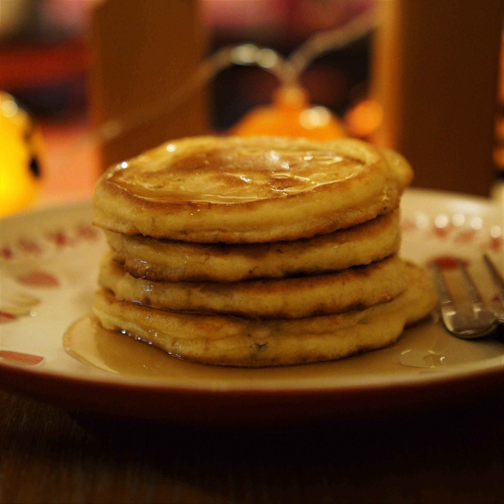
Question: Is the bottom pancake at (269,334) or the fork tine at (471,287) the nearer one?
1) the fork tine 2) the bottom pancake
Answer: 2

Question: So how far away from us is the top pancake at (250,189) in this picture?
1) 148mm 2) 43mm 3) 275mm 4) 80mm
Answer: 3

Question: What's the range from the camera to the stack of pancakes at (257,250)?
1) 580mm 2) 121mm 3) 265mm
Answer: 3

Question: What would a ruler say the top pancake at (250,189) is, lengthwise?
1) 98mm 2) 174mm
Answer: 1

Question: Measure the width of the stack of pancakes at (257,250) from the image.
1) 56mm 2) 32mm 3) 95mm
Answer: 3

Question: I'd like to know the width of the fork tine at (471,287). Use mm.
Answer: 4mm

